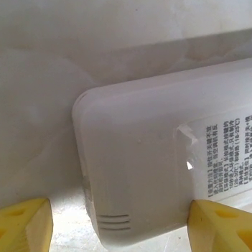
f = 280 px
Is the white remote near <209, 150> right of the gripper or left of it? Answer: right
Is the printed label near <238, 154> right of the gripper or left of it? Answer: right
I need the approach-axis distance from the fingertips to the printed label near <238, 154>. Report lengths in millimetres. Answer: 8 millimetres
